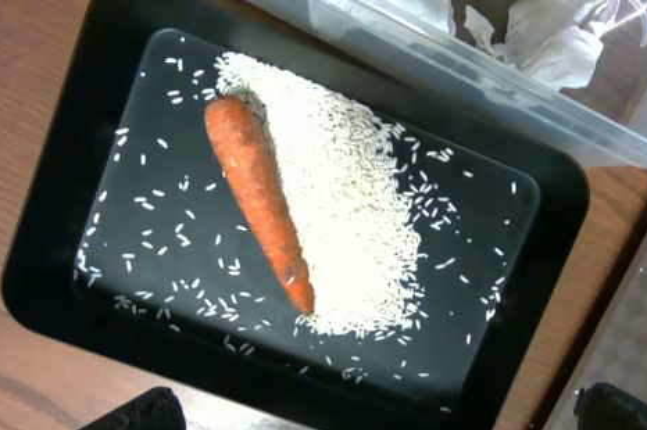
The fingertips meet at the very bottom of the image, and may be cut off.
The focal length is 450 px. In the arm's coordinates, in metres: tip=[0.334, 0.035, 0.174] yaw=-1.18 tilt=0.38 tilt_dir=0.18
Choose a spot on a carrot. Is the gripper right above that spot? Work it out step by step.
Carrot: at (236, 136)
Where the gripper would land: (351, 279)
Gap right in the picture ≈ -0.061 m
Gap up in the picture ≈ 0.080 m
Picture right, in the arm's axes = (cos(yaw), sin(yaw)) = (cos(-1.18), sin(-1.18)) = (0.381, -0.925)
Picture up, in the arm's axes = (-sin(yaw), cos(yaw)) = (0.925, 0.381)
Move = gap right × picture right + gap up × picture up = -0.061 × (0.381, -0.925) + 0.080 × (0.925, 0.381) = (0.051, 0.087) m
Goal = tip + move = (0.334, 0.035) + (0.051, 0.087) = (0.385, 0.122) m
Distance to move = √(0.051² + 0.087²) = 0.101 m
Lined up (within 0.02 m)? 0.101 ≥ 0.02, so no
